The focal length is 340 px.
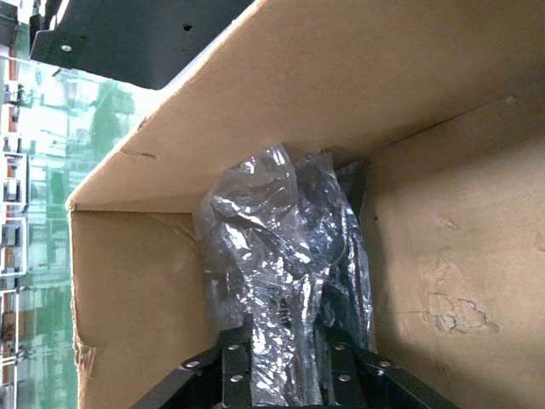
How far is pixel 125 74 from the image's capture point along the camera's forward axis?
1.467 ft

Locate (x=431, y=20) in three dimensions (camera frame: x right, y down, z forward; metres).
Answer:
(0.058, -0.065, 0.118)

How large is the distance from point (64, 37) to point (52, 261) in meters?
4.396

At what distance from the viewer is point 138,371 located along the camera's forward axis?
24.8 centimetres

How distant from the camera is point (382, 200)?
24.0 cm

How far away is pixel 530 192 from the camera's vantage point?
18.1 centimetres

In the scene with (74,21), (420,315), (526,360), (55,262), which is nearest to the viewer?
(526,360)

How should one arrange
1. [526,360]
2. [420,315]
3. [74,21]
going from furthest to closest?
[74,21]
[420,315]
[526,360]

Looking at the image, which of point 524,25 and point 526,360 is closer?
point 524,25

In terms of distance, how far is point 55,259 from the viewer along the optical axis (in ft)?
12.762

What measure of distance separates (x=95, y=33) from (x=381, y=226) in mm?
364

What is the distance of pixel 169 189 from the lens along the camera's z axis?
0.245m

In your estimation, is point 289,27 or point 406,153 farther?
point 406,153

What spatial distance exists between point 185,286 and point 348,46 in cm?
23.7

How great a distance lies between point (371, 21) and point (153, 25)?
0.334m

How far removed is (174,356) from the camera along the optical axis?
0.269m

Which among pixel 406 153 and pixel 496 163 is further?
pixel 406 153

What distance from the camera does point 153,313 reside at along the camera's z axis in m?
0.267

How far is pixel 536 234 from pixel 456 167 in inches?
2.20

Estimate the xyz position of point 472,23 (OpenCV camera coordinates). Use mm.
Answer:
(75, -67, 123)

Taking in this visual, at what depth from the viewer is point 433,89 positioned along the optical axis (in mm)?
168

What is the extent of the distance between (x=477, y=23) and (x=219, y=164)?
0.490 ft

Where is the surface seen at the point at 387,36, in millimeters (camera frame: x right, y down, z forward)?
(43, -61, 122)
